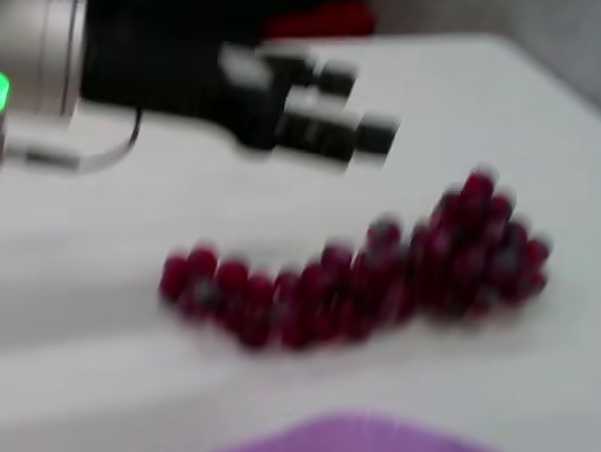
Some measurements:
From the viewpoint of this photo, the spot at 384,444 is 29.7 cm away.
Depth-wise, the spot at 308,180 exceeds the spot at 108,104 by 24.1 cm.
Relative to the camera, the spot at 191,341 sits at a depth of 40.1 cm.
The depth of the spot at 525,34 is 81.0 cm.
